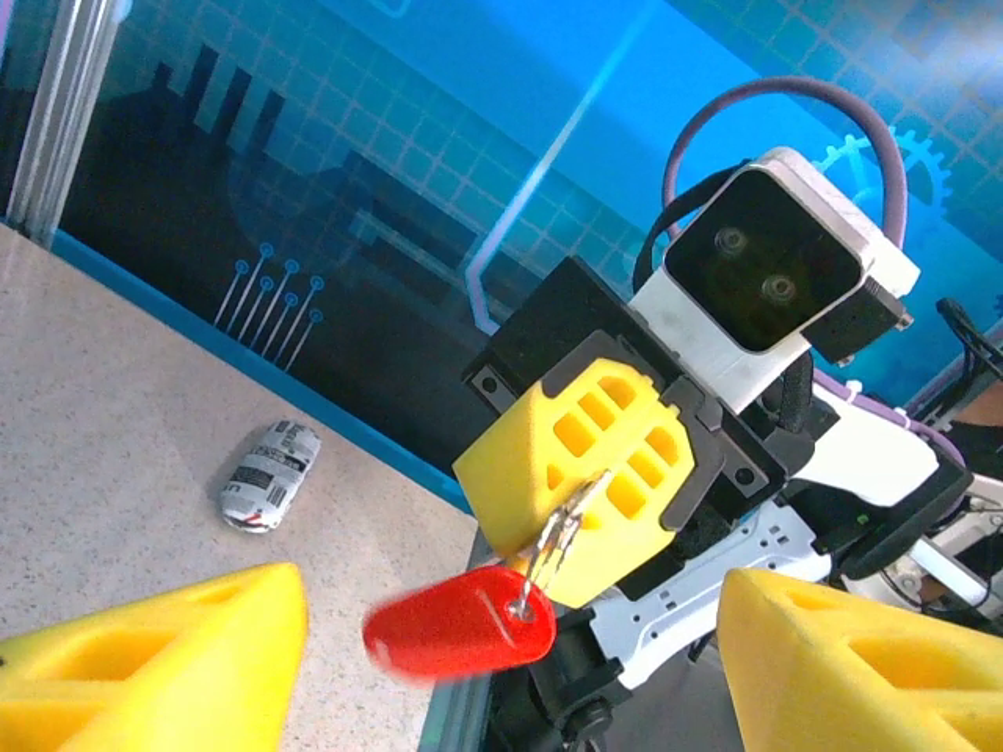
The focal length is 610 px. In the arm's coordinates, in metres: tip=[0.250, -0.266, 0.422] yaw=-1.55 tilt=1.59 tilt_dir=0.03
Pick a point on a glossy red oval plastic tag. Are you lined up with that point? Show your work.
Glossy red oval plastic tag: pixel (463, 622)
Where the gripper would land, going straight down: below the image
Gap right in the image ≈ 0.003 m
Gap up in the image ≈ 0.015 m
Image right, in the arm's axes = (cos(yaw), sin(yaw)) = (cos(-1.55), sin(-1.55)) = (0.021, -1.000)
Image up, in the arm's axes = (-sin(yaw), cos(yaw)) = (1.000, 0.021)
Move = gap right × image right + gap up × image up = 0.003 × (0.021, -1.000) + 0.015 × (1.000, 0.021) = (0.015, -0.003) m
Goal = tip + move = (0.250, -0.266) + (0.015, -0.003) = (0.265, -0.269) m
Distance to move = √(0.015² + (-0.003)²) = 0.015 m
Lined up (within 0.02 m)? 0.015 < 0.02, so yes
